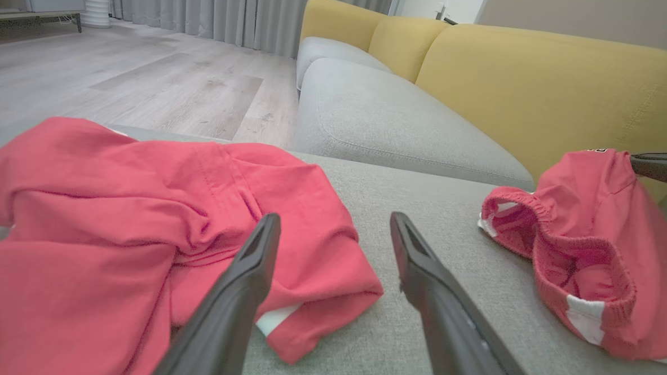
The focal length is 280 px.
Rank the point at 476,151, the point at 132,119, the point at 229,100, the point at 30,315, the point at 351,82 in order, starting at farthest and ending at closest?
the point at 229,100, the point at 132,119, the point at 351,82, the point at 476,151, the point at 30,315

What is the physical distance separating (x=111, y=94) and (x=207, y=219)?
4.928 feet

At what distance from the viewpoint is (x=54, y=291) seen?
0.103 meters

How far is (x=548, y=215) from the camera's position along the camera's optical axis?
0.221m

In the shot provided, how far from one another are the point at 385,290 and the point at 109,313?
148 millimetres

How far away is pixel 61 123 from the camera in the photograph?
0.167 meters

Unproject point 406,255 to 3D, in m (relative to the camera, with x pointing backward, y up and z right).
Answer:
(-0.086, -0.021, 0.023)

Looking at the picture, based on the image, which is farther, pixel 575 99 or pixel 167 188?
pixel 575 99

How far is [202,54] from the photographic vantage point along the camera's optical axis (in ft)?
7.564

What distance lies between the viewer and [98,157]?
6.46 inches

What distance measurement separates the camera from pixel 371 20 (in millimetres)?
2378

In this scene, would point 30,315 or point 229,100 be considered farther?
point 229,100

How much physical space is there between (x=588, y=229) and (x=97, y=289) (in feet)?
1.161

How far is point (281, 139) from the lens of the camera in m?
1.263

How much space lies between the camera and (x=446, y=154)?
598mm

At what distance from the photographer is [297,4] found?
299.2 cm

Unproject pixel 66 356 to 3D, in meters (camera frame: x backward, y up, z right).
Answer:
(-0.096, -0.064, -0.101)

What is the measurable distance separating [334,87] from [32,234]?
0.778 m

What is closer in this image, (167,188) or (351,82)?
(167,188)

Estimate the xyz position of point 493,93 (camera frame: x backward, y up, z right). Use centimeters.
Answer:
(-93.2, 31.6, 54.0)

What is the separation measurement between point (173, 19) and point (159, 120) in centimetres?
251.2

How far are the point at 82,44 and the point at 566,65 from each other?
260.1 cm

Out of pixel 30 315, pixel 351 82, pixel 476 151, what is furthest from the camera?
pixel 351 82
